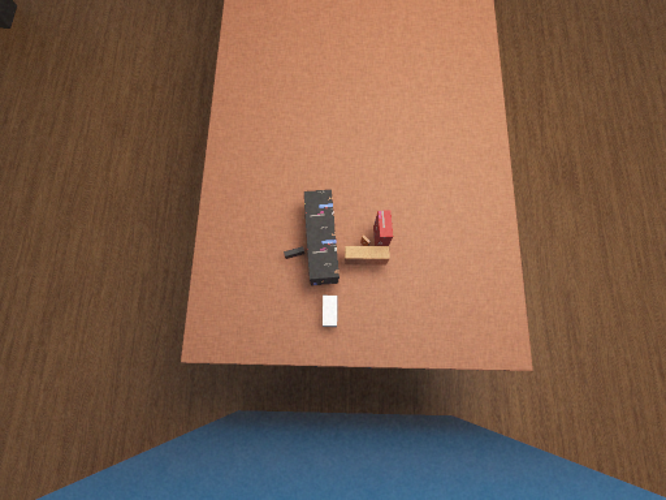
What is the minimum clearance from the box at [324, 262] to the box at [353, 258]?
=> 22 mm.
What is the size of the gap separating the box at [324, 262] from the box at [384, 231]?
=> 117 mm.
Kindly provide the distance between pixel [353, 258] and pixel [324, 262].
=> 83 mm.
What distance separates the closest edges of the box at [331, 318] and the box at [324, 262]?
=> 36 mm.
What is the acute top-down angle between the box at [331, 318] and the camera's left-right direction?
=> 89°.
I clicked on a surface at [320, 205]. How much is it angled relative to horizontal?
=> 0°.
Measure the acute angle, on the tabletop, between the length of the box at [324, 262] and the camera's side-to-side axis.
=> 85°.
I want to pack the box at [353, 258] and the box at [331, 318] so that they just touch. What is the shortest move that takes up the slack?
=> 100 mm.
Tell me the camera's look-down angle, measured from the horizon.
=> 74°.
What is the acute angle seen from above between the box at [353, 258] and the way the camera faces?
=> 90°.
